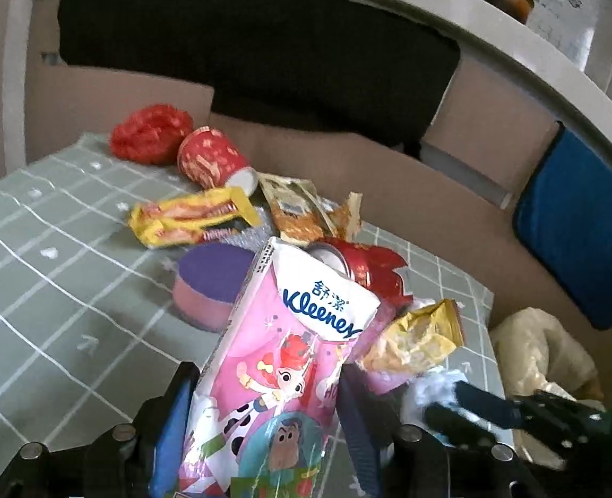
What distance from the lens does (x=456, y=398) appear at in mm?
189

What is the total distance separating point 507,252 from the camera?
1.373 feet

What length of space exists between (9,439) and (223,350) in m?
0.137

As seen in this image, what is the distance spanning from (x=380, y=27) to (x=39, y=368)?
1.489 feet

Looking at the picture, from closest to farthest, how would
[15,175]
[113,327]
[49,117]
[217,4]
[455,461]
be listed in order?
1. [455,461]
2. [113,327]
3. [15,175]
4. [217,4]
5. [49,117]

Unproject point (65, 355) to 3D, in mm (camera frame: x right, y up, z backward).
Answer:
(-143, -61, -148)

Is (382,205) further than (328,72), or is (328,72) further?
(382,205)

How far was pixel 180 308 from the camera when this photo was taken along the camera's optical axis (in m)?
0.205

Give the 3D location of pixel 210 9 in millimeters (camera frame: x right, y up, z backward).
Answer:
(-112, 327, -339)

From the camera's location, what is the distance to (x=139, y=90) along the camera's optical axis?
0.428 meters

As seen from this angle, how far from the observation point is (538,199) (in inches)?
14.17

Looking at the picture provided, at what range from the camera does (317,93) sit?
14.72 inches

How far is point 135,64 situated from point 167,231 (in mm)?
357

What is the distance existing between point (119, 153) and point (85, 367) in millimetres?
306

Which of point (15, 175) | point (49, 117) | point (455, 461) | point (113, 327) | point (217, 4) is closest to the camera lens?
point (455, 461)

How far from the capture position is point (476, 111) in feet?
1.139

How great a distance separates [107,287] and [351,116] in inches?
12.94

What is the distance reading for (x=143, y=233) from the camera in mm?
231

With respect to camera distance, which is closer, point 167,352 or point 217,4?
point 167,352

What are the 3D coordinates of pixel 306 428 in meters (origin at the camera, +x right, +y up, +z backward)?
(0.001, -0.058, -0.096)

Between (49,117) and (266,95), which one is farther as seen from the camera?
(49,117)

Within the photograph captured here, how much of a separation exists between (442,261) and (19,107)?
34.62 inches

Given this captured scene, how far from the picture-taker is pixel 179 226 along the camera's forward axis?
24.6 cm
